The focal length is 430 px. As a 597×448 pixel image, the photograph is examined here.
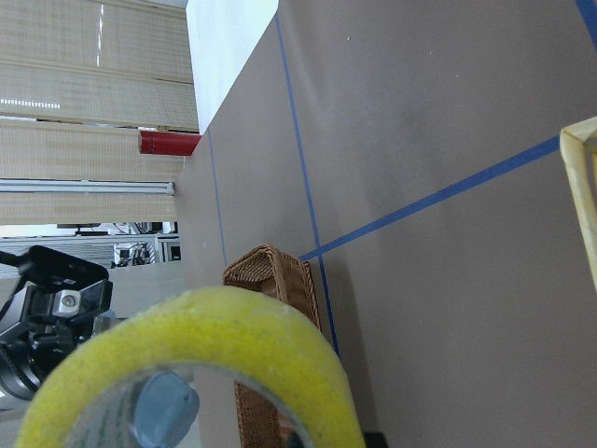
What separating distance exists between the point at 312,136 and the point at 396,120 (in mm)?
196

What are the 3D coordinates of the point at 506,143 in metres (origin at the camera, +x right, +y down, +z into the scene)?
(0.172, -0.066, 0.356)

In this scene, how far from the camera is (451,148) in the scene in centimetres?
41.0

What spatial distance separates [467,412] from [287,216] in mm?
425

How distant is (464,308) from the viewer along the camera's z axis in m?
0.406

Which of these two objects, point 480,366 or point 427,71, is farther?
point 427,71

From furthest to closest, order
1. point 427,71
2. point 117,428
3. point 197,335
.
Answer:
point 427,71 → point 117,428 → point 197,335

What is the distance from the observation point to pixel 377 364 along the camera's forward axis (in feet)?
1.745

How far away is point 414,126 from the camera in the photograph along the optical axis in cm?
45.3

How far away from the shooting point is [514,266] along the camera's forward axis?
355 mm

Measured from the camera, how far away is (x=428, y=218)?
0.441 meters

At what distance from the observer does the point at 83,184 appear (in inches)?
48.97

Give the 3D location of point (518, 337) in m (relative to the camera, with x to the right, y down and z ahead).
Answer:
(0.182, 0.095, 0.356)

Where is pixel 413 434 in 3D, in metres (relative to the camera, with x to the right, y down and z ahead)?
(0.128, 0.236, 0.478)

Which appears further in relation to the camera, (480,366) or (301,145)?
(301,145)

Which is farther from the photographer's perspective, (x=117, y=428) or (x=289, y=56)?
(x=289, y=56)

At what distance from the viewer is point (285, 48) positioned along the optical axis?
2.352 feet

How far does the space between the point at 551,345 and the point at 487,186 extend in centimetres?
13.8

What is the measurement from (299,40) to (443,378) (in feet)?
1.712

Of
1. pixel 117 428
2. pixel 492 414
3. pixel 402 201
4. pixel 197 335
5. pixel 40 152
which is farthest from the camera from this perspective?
pixel 40 152

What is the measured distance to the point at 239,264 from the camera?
0.711m

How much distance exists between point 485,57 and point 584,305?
21.6cm

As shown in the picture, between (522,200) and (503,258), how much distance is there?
5.2 centimetres
